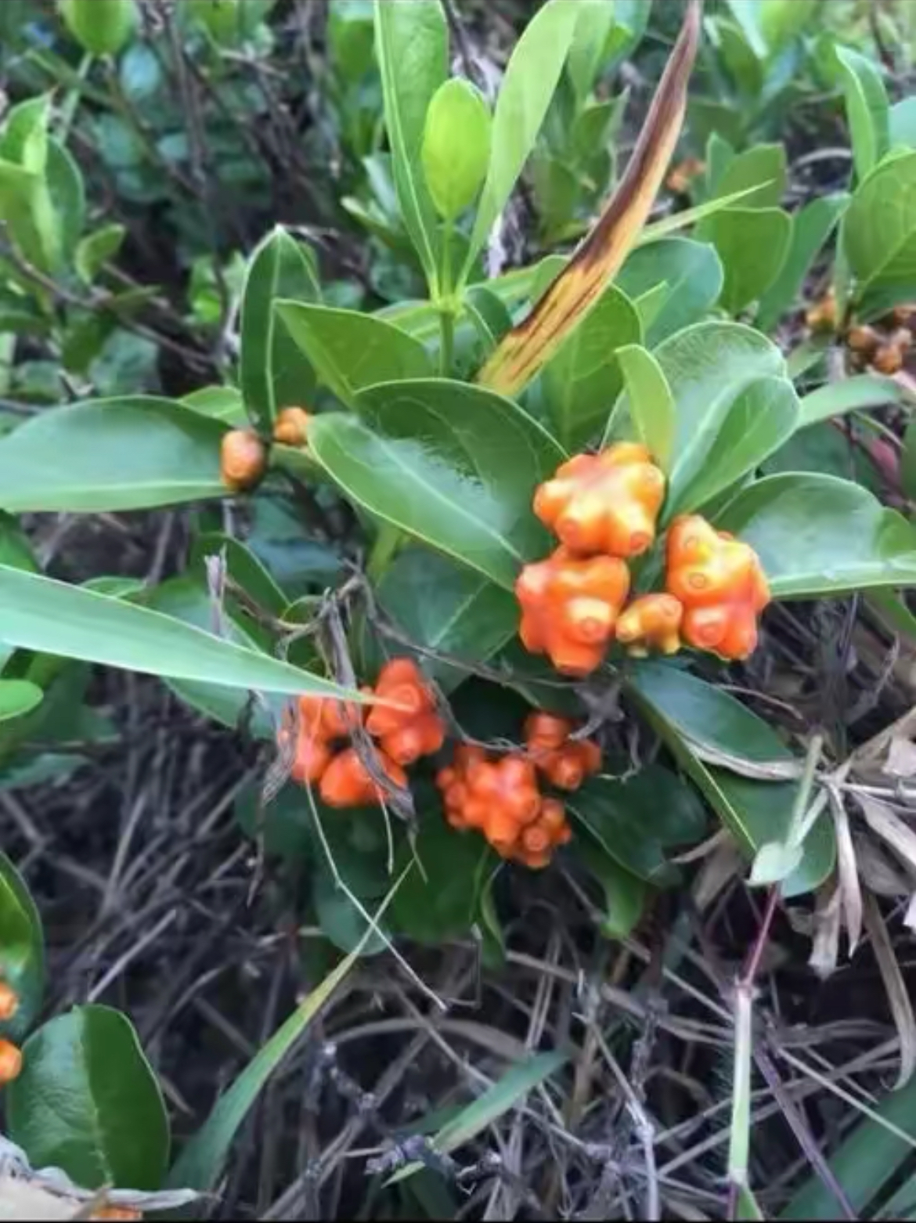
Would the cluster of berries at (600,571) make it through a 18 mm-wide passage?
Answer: No
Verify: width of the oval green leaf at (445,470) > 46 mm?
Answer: No
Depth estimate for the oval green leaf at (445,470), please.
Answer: The oval green leaf at (445,470) sits about 404 mm away.
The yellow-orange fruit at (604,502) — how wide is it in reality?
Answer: About 21 mm across.
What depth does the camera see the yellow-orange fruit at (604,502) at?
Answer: About 375 mm from the camera.
